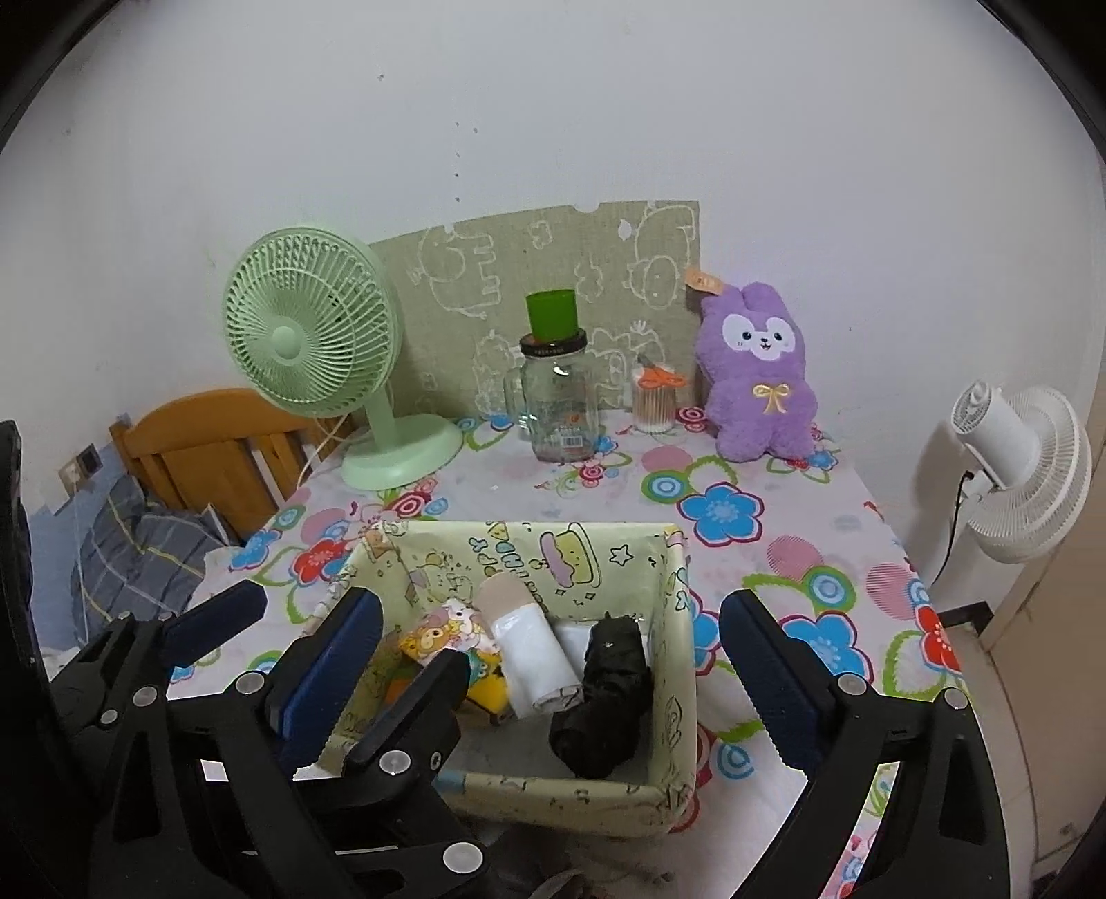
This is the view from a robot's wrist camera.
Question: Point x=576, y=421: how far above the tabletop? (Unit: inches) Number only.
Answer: 2

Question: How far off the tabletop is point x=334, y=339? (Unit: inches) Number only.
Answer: 8

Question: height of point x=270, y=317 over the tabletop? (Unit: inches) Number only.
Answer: 9

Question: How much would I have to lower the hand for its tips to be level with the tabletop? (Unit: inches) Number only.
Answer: 6

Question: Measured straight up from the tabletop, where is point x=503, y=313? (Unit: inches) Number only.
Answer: 6

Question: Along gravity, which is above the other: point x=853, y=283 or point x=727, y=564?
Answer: point x=853, y=283

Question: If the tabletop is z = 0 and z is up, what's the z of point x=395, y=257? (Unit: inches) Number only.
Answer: 10

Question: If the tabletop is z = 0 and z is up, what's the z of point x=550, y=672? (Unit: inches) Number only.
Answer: 3

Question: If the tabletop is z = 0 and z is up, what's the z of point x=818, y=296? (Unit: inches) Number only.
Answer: 6

